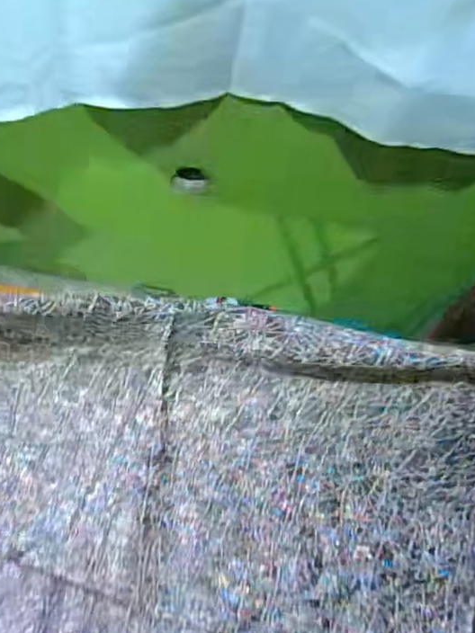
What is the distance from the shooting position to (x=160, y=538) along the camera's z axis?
0.53 meters

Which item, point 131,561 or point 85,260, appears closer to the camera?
point 131,561

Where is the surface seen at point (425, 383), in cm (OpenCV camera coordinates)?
(17.0, 7.1, 57.5)

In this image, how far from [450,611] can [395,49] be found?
639mm

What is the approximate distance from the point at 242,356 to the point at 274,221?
2.357 ft

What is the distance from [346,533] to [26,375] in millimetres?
361

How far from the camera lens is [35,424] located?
558mm

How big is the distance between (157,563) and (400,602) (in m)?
0.24

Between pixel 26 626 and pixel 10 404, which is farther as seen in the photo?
pixel 10 404

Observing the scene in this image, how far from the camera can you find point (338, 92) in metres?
0.85

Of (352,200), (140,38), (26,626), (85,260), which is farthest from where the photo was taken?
(85,260)

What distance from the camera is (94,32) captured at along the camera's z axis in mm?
747

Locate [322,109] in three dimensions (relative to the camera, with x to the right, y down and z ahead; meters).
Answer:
(0.100, -0.256, 0.870)

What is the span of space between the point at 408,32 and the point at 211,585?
66.4 cm

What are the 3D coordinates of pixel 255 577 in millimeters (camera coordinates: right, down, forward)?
(18, 258, 534)

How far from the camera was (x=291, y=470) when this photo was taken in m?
0.59

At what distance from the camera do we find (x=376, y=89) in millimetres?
844

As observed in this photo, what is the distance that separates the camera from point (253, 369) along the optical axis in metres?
0.58

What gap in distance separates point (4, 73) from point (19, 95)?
33mm

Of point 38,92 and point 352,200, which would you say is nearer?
point 38,92

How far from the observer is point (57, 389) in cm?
56.9

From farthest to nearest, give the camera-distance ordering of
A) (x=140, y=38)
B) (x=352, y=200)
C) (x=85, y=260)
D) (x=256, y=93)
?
1. (x=85, y=260)
2. (x=352, y=200)
3. (x=256, y=93)
4. (x=140, y=38)

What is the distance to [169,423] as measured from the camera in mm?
582
